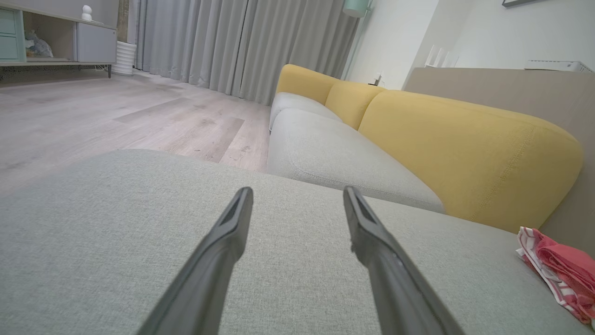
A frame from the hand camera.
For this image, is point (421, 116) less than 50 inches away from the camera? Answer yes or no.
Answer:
Yes.
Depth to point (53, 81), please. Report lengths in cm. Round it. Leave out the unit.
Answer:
166
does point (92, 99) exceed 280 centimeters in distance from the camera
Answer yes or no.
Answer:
No.
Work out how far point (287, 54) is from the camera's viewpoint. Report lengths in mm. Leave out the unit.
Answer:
3278
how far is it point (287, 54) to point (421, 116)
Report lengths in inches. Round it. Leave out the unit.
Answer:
110
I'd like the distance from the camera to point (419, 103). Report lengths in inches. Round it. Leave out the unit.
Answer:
43
